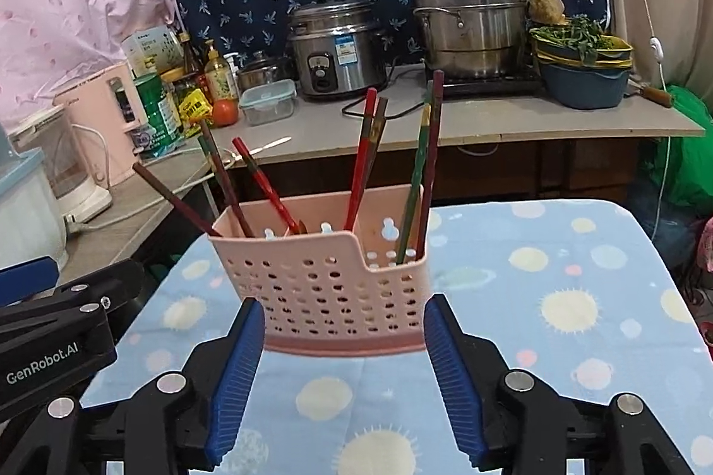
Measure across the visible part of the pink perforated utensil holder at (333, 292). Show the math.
True size ≈ 15.7 cm
Edge pixels: (312, 195), (330, 355)
Size in pixels = √((330 - 312)² + (355 - 195)²) = 161 px
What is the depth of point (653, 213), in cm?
79.9
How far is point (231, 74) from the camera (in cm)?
113.8
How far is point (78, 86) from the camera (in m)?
0.642
